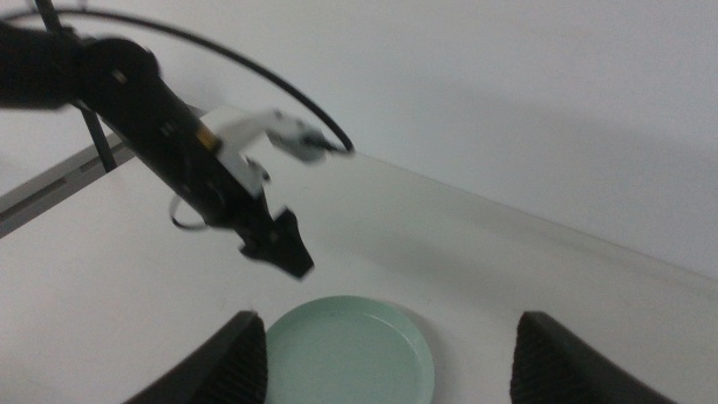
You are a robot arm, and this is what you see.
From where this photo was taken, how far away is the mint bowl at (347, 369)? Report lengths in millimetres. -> 550 millimetres.
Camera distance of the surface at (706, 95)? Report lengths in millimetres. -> 525 millimetres.
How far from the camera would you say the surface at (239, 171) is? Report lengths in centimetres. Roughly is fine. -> 44 centimetres.
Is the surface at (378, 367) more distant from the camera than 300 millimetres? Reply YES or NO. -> YES.
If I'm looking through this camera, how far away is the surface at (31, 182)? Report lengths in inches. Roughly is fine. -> 32 inches.
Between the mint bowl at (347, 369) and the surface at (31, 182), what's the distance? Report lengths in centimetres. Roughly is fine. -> 59 centimetres.
